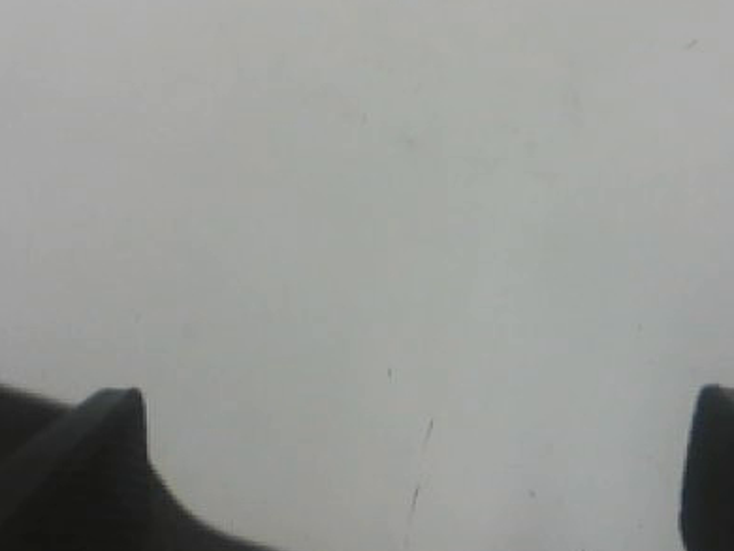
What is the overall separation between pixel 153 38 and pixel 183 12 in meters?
0.018

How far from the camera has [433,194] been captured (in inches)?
15.12

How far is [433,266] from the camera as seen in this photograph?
0.373 metres

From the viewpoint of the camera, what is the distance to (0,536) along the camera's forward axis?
85mm

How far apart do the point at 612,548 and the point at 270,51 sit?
244mm

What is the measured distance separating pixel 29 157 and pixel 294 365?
0.142 m

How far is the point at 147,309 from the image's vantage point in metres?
0.369

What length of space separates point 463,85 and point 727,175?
0.117 meters

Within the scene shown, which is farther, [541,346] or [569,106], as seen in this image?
[569,106]

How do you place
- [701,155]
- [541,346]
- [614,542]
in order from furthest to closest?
[701,155] → [541,346] → [614,542]

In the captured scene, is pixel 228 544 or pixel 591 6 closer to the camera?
pixel 228 544

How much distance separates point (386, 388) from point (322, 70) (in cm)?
14.3

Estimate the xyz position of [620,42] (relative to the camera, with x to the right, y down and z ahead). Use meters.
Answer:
(0.113, -0.104, 0.409)

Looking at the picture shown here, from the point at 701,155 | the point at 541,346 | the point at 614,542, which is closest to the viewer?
the point at 614,542

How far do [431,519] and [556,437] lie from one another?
5.4 centimetres

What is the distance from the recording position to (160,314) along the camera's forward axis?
36.8 cm

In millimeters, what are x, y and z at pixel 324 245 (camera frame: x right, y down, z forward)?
(-17, -12, 377)

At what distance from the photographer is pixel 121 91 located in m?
0.403

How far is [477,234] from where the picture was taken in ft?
1.238

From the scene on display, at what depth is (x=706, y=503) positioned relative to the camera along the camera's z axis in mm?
113

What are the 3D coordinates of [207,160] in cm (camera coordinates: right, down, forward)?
(-6.6, -4.8, 39.1)

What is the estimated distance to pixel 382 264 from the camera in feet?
1.226

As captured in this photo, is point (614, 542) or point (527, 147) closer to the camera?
point (614, 542)
